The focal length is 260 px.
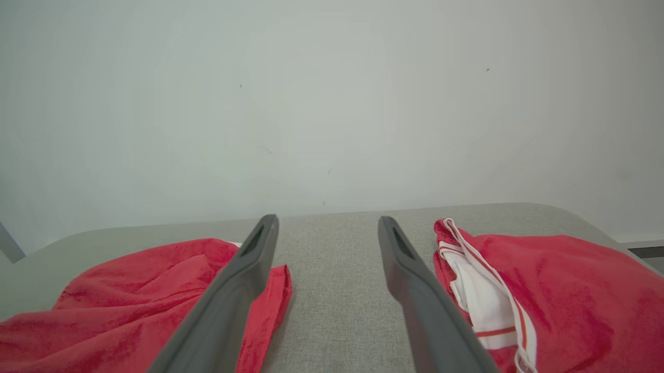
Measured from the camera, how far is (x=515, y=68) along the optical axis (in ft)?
1.517

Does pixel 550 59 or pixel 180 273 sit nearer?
pixel 180 273

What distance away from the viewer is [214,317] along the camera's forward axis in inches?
2.55

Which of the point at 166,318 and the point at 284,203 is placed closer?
the point at 166,318

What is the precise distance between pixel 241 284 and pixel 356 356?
183mm

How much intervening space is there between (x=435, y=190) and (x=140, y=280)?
57.5 cm

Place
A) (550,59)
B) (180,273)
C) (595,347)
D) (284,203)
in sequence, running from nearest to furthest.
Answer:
1. (595,347)
2. (180,273)
3. (550,59)
4. (284,203)

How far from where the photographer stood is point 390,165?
1.953 ft

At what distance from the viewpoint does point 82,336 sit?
219mm

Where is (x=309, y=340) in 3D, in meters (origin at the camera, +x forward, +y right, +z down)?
(0.234, -0.019, 0.143)

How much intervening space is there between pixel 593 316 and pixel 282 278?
0.268 m

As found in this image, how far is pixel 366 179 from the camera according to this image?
24.54 inches

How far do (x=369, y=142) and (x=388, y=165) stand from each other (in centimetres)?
7.0

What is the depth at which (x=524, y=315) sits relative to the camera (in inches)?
7.75

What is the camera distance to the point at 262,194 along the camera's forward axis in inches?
27.28

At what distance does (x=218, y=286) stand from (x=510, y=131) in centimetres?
61.4

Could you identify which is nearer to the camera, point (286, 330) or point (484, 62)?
point (286, 330)

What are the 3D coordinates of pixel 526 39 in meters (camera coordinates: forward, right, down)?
(0.436, 0.349, -0.262)

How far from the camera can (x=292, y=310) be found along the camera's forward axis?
0.874 feet

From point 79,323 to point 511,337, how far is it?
0.377 metres

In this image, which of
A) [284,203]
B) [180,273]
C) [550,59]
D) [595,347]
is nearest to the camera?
[595,347]

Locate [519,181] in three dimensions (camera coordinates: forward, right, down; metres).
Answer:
(0.559, 0.420, -0.010)

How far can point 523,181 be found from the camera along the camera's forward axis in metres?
0.557
